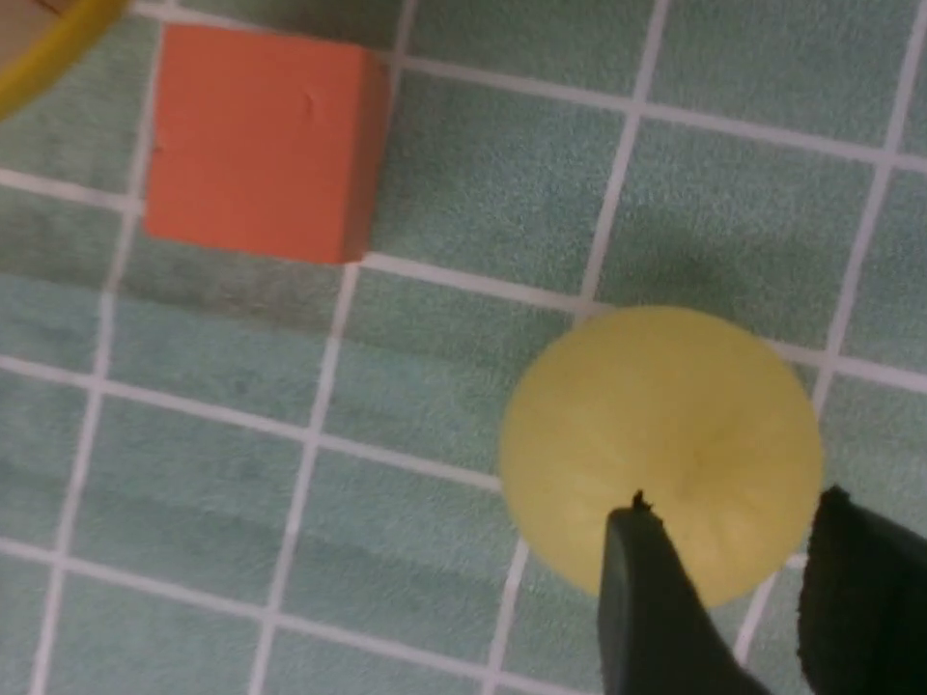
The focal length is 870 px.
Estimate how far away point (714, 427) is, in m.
0.141
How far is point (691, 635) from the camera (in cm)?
8.2
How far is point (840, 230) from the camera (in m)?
0.171
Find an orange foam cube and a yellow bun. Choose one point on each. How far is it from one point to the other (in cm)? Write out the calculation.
Orange foam cube: pixel (272, 102), depth ≈ 14.9 cm
Yellow bun: pixel (659, 408), depth ≈ 14.2 cm
Offset across the image ≈ 8.2 cm
Depth offset = 14.9 − 14.2 = 0.7 cm
Straight-line distance = √(offset across the image² + depth offset²) = √(8.2² + 0.7²) = 8.2 cm
